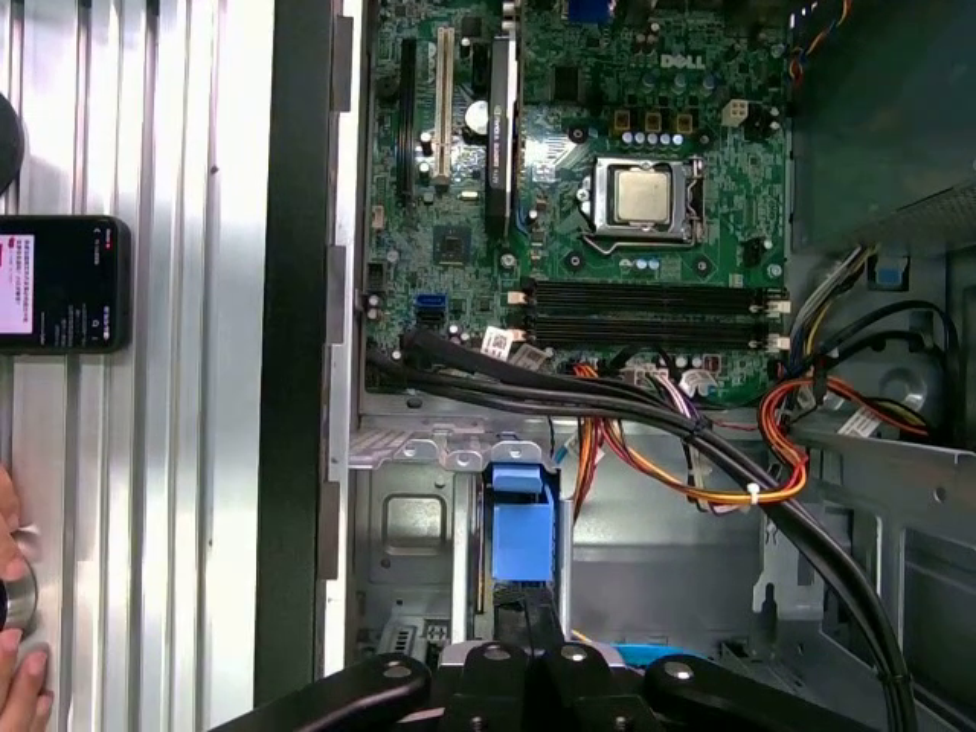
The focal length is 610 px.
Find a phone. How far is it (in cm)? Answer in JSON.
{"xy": [66, 290], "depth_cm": 34.2}
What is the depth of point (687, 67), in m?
0.352
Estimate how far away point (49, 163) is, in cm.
35.7
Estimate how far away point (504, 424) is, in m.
0.337
